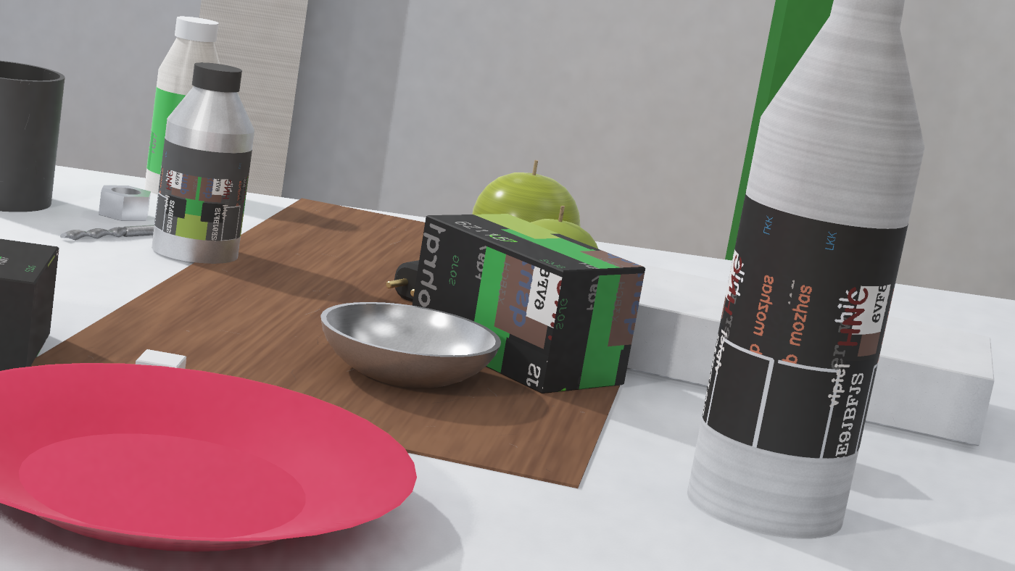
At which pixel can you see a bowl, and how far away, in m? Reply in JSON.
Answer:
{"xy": [409, 337], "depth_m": 1.052}

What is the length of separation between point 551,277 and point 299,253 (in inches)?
11.17

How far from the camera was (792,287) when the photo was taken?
2.774ft

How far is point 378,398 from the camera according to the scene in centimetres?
97.0

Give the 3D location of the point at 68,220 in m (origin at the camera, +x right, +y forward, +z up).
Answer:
(-0.291, 1.241, 0.043)

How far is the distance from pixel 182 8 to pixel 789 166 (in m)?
3.85

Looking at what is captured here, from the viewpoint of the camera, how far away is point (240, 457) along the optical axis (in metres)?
0.84

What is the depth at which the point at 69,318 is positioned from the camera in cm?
102.5

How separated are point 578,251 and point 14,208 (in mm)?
408

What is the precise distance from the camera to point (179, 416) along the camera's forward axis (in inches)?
34.25

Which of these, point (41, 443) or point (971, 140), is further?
point (971, 140)

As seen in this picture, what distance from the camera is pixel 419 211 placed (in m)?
4.38

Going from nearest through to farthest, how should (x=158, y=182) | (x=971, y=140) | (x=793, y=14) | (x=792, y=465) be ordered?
(x=792, y=465), (x=158, y=182), (x=793, y=14), (x=971, y=140)

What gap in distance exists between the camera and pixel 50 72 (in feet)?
4.18

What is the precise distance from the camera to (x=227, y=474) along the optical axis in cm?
82.1

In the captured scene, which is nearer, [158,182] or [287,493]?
[287,493]

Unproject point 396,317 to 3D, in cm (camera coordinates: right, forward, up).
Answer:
(-6.2, 105.5, -1.8)

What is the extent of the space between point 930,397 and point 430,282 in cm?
29.4
